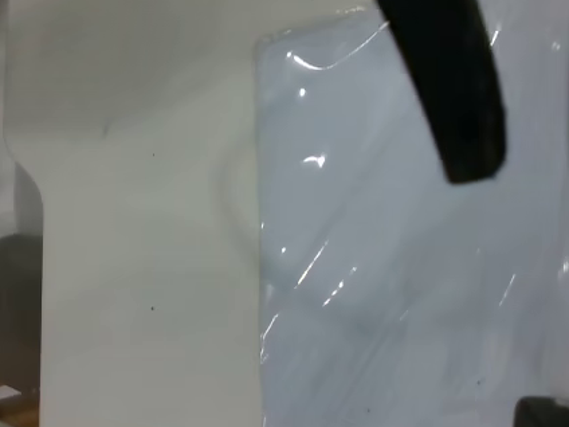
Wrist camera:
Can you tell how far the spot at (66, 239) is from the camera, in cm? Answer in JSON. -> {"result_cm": 37.6}
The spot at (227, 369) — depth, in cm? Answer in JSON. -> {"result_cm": 31.8}
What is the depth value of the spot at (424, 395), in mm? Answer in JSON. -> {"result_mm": 275}
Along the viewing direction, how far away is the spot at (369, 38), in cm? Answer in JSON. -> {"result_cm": 36.7}
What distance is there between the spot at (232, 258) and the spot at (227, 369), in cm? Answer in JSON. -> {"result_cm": 4.8}
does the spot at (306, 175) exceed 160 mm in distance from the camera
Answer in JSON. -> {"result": true}
